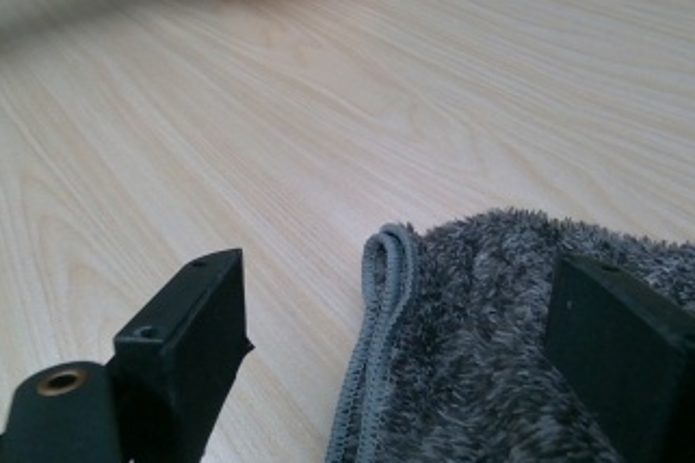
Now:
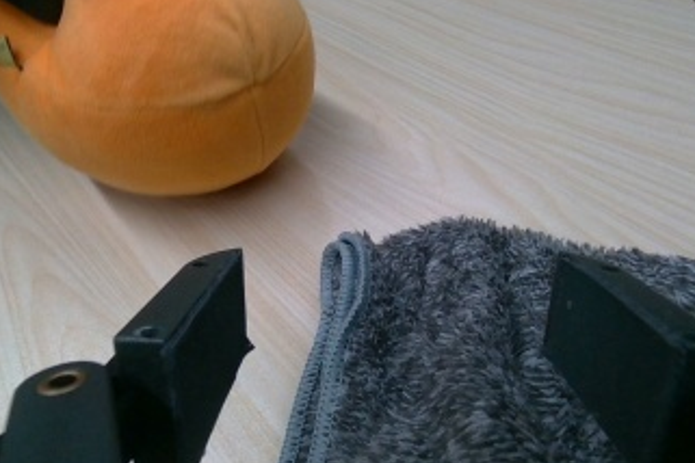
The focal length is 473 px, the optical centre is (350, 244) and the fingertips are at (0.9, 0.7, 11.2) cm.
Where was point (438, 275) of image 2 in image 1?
[487, 269]
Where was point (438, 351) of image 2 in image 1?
[494, 350]
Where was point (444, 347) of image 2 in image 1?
[502, 346]
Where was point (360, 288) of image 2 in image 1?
[408, 283]
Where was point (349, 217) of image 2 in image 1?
[389, 208]
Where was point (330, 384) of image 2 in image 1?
[376, 382]
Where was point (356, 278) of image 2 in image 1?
[402, 271]
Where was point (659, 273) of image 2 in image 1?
out of view
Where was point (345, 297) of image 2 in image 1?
[391, 291]
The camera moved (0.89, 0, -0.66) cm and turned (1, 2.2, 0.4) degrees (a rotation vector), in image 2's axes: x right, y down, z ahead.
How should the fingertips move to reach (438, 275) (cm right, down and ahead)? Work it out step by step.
Match in image 1: (487, 269)
Lens distortion: small
Corrected for the turn = (487, 269) rotated by (-1, -2.2, -0.4) degrees = (468, 276)
Disparity in x = 468 - 438 = 30 px
Pixels from centre = 468 - 350 = 118 px
Depth = (focal length · move right - pixels from centre · move ahead) / disparity = (473 · 0.89 - 118 · (-0.66)) / 30 = (420.97 - (-77.88)) / 30 = 498.85 / 30 = 16.6 cm
Right of the camera = (x - centre x) · depth / focal length = (438 - 350) · 16.6 / 473 = 3.1 cm
Down from the camera = (y - centre y) · depth / focal length = (275 - 244) · 16.6 / 473 = 1.1 cm
Offset = (right, down, depth) - fingertips = (3.1, 1.1, 16.6) - (0.9, 0.7, 11.2) = (2.2, 0.4, 5.4) cm
Between the fingers? no
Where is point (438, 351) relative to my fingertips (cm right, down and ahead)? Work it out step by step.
Match in image 1: (494, 350)
Lens distortion: small
Corrected for the turn = (494, 350) rotated by (-1, -2.2, -0.4) degrees = (476, 357)
Disparity in x = 476 - 438 = 38 px
Pixels from centre = 476 - 350 = 126 px
Depth = (focal length · move right - pixels from centre · move ahead) / disparity = (473 · 0.89 - 126 · (-0.66)) / 38 = (420.97 - (-83.16)) / 38 = 504.13 / 38 = 13.3 cm
Right of the camera = (x - centre x) · depth / focal length = (438 - 350) · 13.3 / 473 = 2.5 cm
Down from the camera = (y - centre y) · depth / focal length = (351 - 244) · 13.3 / 473 = 3.0 cm
Offset = (right, down, depth) - fingertips = (2.5, 3.0, 13.3) - (0.9, 0.7, 11.2) = (1.6, 2.3, 2.1) cm
Between the fingers? no
